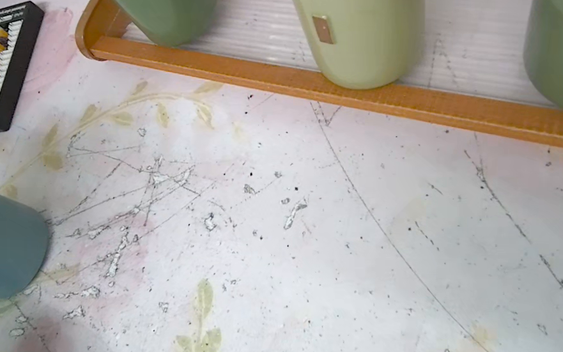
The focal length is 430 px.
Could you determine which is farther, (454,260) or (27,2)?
(27,2)

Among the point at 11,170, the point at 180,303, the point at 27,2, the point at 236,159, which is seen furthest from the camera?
the point at 27,2

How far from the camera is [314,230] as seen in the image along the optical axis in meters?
0.295

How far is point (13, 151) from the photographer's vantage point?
1.406 ft

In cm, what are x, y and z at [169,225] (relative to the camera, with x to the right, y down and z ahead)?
(-8.8, 3.6, 33.8)

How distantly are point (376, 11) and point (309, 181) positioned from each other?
12.1cm

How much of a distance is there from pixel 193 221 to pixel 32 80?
0.266 m

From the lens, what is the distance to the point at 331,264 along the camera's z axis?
284 mm

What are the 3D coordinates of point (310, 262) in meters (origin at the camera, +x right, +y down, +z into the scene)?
(0.020, 0.054, 0.289)

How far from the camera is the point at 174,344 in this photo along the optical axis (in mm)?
303

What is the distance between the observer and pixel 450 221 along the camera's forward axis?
26.7 cm

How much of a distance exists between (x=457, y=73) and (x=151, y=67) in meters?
0.250

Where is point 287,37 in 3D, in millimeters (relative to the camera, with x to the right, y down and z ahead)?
(5, -107, 353)

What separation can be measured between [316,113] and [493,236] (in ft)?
0.476

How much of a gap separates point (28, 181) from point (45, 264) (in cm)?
8.6

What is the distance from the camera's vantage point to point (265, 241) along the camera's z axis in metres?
0.305

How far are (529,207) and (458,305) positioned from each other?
0.069m

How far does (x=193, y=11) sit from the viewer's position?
1.128 ft

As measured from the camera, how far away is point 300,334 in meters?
0.276

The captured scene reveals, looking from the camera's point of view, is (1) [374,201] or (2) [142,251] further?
(2) [142,251]

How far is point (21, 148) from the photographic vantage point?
427mm

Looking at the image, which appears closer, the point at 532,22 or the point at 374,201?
the point at 532,22

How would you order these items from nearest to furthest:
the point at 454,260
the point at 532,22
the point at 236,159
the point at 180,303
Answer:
the point at 532,22 < the point at 454,260 < the point at 180,303 < the point at 236,159
